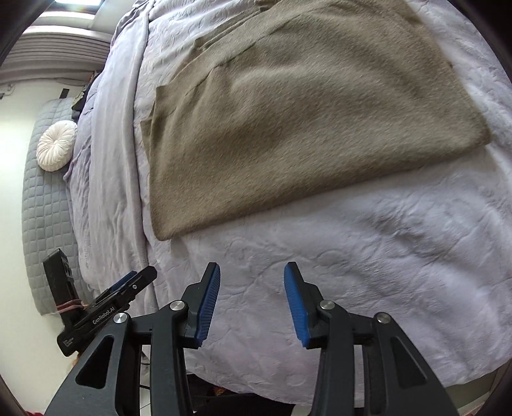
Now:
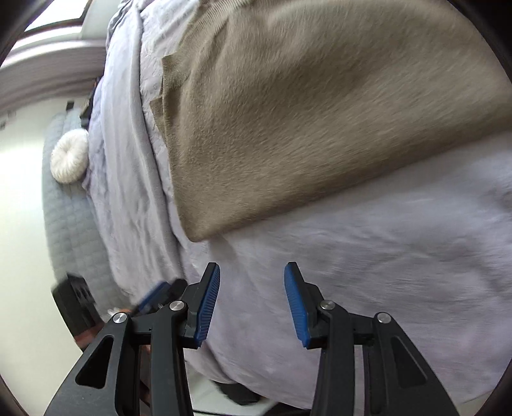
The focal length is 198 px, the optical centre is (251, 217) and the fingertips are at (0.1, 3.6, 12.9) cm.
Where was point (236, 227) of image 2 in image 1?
[189, 231]
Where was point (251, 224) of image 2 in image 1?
[198, 229]
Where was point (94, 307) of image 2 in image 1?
[74, 285]
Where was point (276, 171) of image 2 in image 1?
[216, 196]
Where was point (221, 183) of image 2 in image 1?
[184, 199]
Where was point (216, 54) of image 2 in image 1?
[195, 101]
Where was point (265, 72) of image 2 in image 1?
[220, 129]
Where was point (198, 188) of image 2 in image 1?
[168, 200]
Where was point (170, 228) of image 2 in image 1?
[142, 228]
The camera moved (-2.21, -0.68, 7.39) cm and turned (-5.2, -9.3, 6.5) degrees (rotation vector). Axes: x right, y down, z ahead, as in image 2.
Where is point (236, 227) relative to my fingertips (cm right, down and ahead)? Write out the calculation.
Same point in image 1: (189, 231)
Lens distortion: too large to triangulate
Depth ~ 16.1 cm
Right of the camera = (x - centre x) * depth / focal length = (236 - 251) * 16.1 / 198 = -1.2 cm
Down from the camera = (y - centre y) * depth / focal length = (227 - 217) * 16.1 / 198 = 0.8 cm
Offset = (right, down, depth) - fingertips = (-1.2, 0.8, 16.1) - (0.1, 3.6, 12.9) = (-1.3, -2.8, 3.2) cm
Is that point where the fingertips would close? no
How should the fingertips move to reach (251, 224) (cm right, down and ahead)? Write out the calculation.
Same point in image 1: (198, 229)
Lens distortion: too large to triangulate
Depth ~ 15.1 cm
Right of the camera = (x - centre x) * depth / focal length = (251 - 251) * 15.1 / 198 = 0.0 cm
Down from the camera = (y - centre y) * depth / focal length = (224 - 217) * 15.1 / 198 = 0.5 cm
Offset = (right, down, depth) - fingertips = (0.0, 0.5, 15.1) - (0.1, 3.6, 12.9) = (-0.1, -3.1, 2.2) cm
Is that point where the fingertips would close? no
